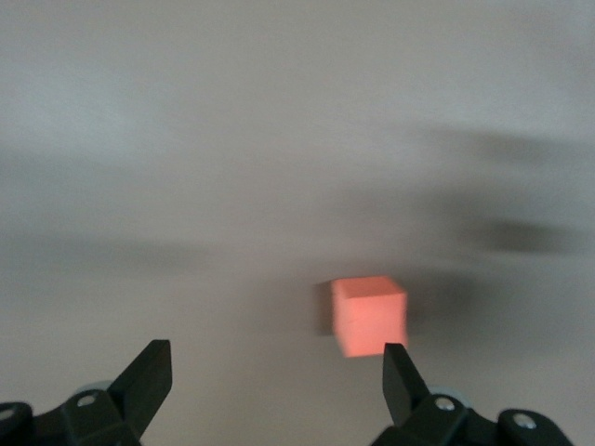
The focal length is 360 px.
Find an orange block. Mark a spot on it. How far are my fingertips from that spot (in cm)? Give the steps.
Where the fingertips would meet: at (277, 363), depth ≈ 16.4 cm
Orange block: at (368, 304), depth ≈ 35.1 cm
Forward = object depth - fingertip depth = 35.1 - 16.4 = 18.7 cm
Right of the fingertips ≈ 7.7 cm
Down from the fingertips ≈ 1.3 cm
Total distance = sqrt(forward^2 + right^2 + down^2) = sqrt(18.7^2 + 7.7^2 + 1.3^2) = 20.3 cm
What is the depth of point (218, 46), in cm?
35.5
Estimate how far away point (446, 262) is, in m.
0.416
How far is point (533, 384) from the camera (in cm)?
45.6
